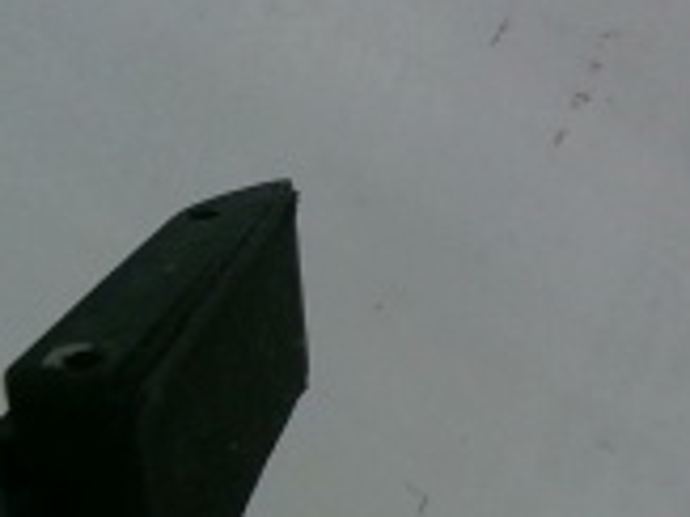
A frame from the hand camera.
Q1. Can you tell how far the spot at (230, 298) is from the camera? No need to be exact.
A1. Roughly 85 millimeters from the viewpoint.

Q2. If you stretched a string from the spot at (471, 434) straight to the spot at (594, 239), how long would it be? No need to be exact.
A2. 63 millimeters or so.

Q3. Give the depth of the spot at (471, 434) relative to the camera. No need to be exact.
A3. 252 millimeters, roughly.

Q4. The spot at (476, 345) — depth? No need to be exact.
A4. Roughly 249 millimeters.

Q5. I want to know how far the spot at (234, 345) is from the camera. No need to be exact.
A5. Close to 87 millimeters.

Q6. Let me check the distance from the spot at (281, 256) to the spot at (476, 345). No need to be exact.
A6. About 159 millimeters apart.

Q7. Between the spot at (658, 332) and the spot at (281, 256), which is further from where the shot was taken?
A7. Farther: the spot at (658, 332)

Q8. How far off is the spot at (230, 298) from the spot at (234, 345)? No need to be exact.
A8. It comes to 4 millimeters.

